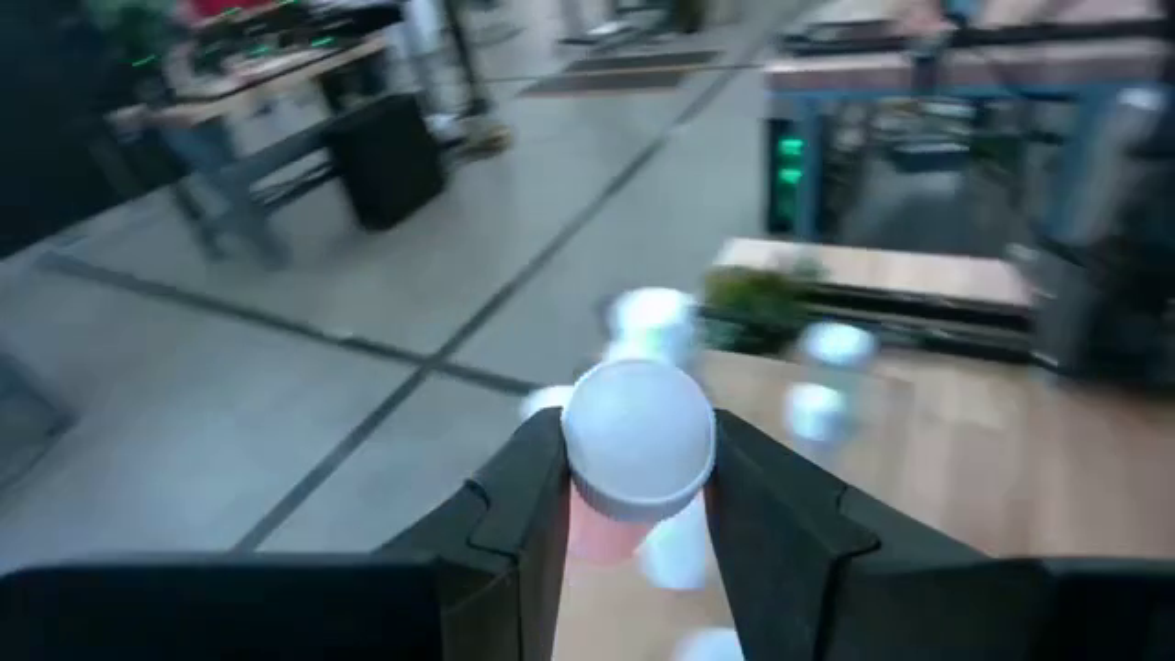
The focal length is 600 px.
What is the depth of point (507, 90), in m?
4.822
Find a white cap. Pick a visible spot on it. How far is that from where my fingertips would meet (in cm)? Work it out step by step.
Where the fingertips would meet: pixel (647, 440), depth ≈ 11.0 cm
White cap: pixel (637, 414), depth ≈ 9.8 cm
Ahead = object depth − fingertip depth = 9.8 − 11.0 = -1.2 cm
Right of the fingertips ≈ -0.2 cm
Down from the fingertips ≈ -0.6 cm
Straight-line distance = √(ahead² + right² + down²) = √((-1.2)² + (-0.2)² + (-0.6)²) = 1.4 cm
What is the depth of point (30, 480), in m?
2.037
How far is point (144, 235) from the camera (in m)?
3.873
